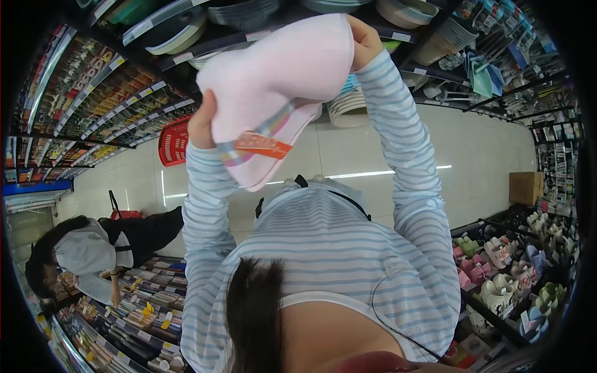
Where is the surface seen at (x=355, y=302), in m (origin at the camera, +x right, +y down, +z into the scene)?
(0.059, 0.116, 0.165)

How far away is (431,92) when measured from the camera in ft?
3.618

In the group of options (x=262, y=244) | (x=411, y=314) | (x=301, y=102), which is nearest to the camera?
(x=411, y=314)

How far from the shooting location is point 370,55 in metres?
0.179

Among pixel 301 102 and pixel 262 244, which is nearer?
pixel 301 102

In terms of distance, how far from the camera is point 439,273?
17.1 centimetres

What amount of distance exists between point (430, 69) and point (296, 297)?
4.240 ft

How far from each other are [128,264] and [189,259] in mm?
835

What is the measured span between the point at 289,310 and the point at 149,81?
3.483 feet

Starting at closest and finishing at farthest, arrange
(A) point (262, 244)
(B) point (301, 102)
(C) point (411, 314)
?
(C) point (411, 314), (B) point (301, 102), (A) point (262, 244)

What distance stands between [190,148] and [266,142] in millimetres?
105

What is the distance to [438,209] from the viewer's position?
24.9cm

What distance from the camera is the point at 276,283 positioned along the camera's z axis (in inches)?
7.57

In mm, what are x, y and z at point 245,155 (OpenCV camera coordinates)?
(-60, -38, 216)

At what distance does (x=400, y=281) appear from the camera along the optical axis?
17.7cm

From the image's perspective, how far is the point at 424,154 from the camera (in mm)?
252

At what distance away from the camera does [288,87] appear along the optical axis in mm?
158

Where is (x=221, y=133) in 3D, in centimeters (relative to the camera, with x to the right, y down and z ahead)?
(-8.3, -6.0, 19.3)

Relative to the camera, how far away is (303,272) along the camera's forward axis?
0.203 metres

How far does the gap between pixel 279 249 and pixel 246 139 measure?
14.1 cm

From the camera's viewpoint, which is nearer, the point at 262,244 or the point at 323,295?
the point at 323,295

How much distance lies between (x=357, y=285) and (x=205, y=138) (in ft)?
0.781
